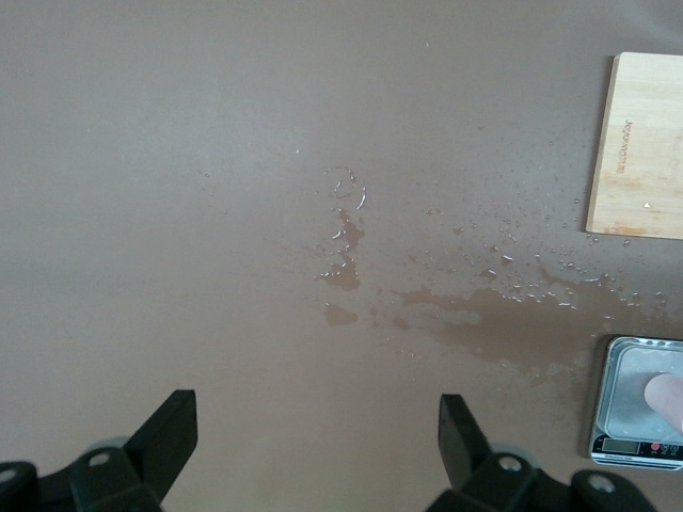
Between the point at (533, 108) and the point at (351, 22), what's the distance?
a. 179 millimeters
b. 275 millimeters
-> b
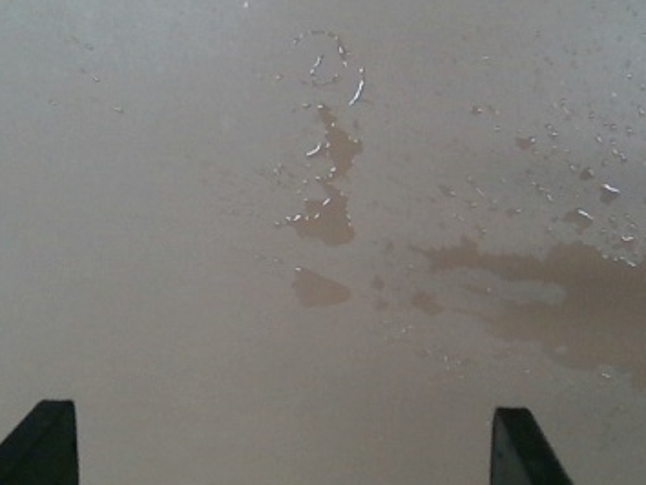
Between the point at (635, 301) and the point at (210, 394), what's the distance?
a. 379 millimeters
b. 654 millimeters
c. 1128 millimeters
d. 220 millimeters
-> a
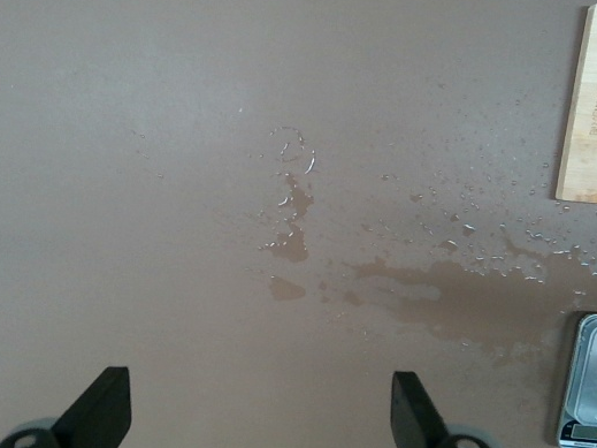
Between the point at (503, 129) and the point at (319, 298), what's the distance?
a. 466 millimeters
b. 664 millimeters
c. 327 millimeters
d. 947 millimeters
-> c
